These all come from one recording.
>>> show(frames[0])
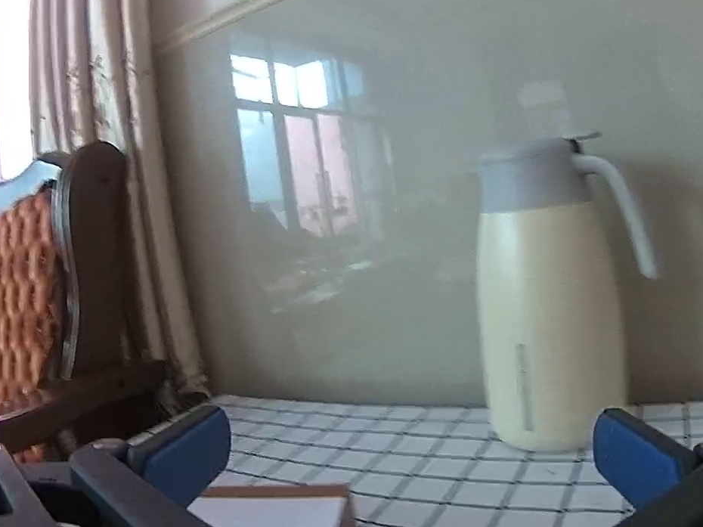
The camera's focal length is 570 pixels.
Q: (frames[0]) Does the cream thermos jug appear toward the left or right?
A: right
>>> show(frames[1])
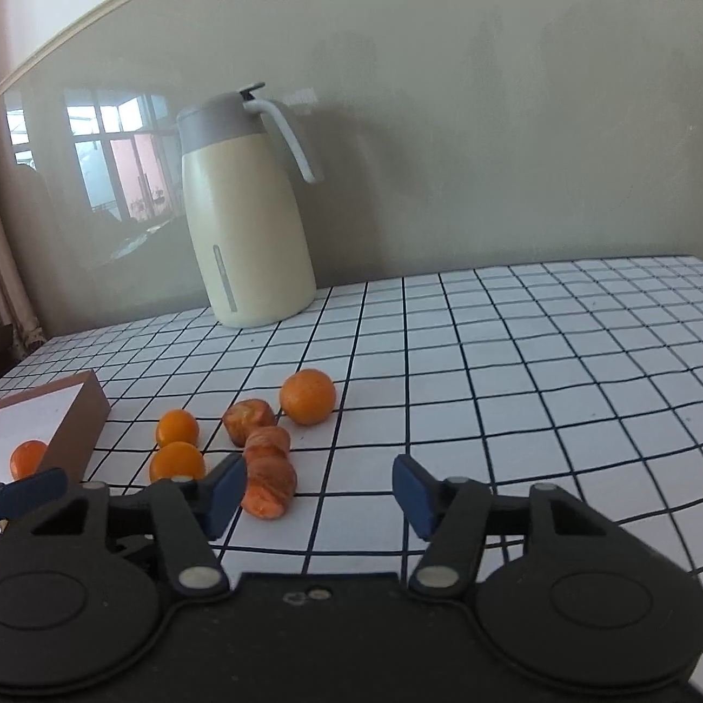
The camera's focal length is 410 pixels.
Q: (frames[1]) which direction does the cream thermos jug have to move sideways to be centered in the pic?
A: right
